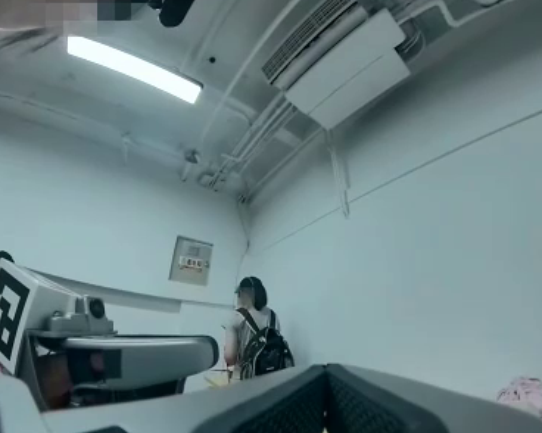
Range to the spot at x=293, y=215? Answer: about 2.40 meters
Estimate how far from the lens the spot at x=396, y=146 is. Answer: about 1.51 meters
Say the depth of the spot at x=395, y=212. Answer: about 1.33 meters
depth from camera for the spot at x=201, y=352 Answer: about 0.15 meters
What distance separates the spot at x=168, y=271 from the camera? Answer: about 2.57 meters
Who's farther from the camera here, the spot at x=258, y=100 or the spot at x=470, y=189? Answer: the spot at x=258, y=100
